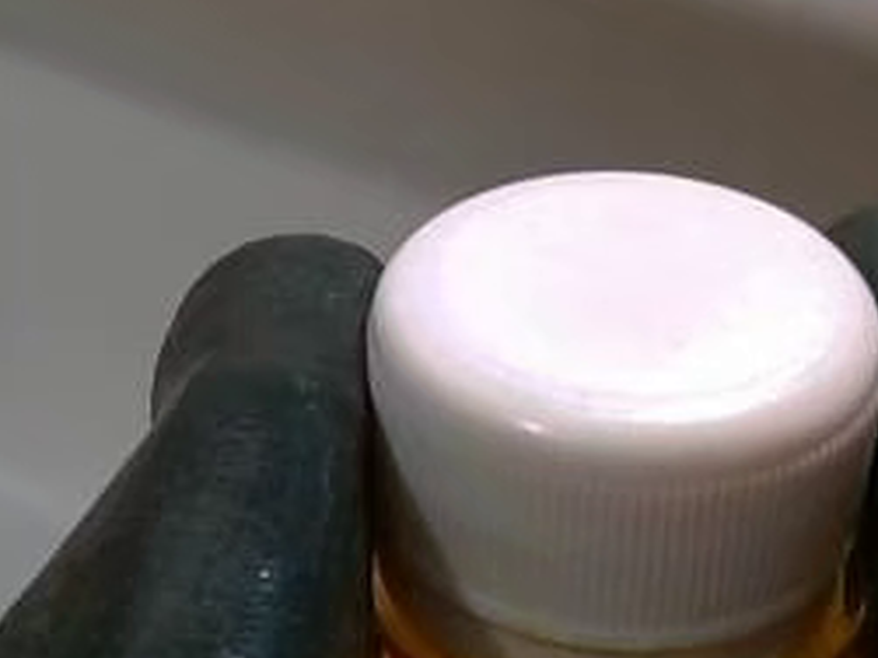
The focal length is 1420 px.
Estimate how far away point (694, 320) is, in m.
0.076
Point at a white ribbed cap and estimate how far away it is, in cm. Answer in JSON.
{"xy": [627, 351], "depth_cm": 7.3}
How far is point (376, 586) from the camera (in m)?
0.078
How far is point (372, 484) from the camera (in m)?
0.076
